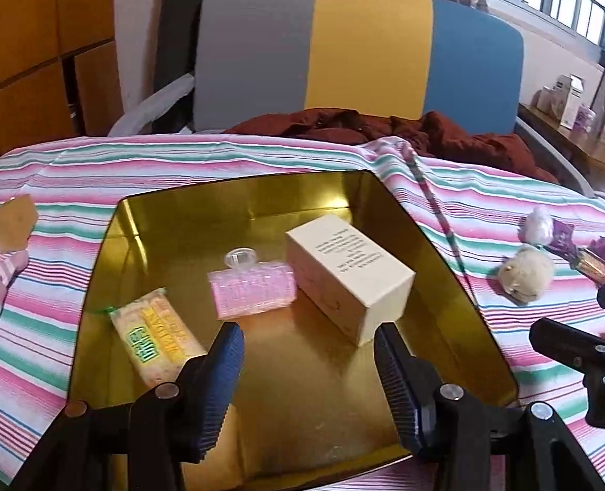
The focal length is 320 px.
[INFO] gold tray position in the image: (237, 202)
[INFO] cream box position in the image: (347, 276)
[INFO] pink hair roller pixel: (250, 291)
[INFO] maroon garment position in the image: (394, 128)
